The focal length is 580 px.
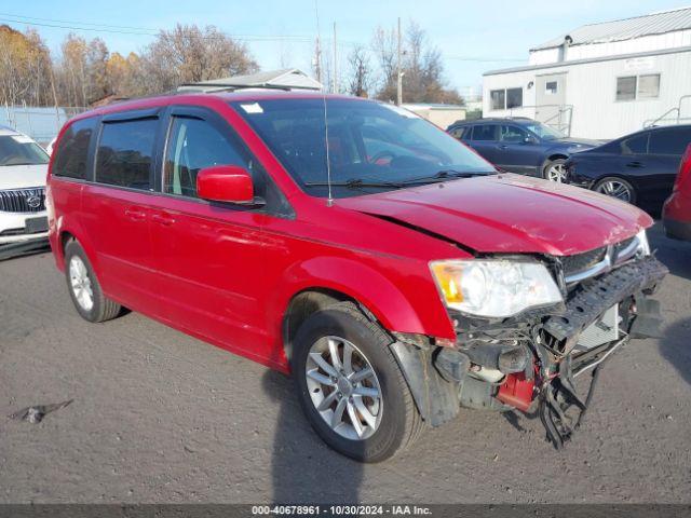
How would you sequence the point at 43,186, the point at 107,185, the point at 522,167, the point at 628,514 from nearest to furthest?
the point at 628,514 < the point at 107,185 < the point at 43,186 < the point at 522,167

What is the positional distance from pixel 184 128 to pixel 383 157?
52.5 inches

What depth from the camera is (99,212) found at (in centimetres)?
459

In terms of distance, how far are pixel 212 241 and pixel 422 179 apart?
1.33 m

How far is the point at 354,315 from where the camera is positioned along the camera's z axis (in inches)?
112

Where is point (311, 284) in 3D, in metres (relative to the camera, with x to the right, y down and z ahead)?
(-0.17, 0.13, 3.00)

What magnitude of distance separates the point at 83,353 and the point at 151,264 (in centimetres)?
115

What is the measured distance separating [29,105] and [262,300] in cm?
4609

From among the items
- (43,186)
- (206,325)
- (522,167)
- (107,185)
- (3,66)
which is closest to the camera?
(206,325)

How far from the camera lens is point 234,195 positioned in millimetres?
3141

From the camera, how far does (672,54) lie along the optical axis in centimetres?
2170

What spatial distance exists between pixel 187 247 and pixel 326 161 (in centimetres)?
106

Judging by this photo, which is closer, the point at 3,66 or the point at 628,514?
the point at 628,514

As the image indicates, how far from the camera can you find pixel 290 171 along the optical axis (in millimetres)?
3258

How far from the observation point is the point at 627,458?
2.98 m

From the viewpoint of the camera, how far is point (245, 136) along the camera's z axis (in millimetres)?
3410

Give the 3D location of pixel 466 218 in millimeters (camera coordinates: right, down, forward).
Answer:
(582, -194, 2797)

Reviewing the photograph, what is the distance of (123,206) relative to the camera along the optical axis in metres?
4.27

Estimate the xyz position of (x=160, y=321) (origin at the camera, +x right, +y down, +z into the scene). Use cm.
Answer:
(-138, 46, 434)

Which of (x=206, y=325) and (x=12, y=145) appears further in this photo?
(x=12, y=145)

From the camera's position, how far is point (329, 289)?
9.86 ft

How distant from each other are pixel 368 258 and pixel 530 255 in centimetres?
74
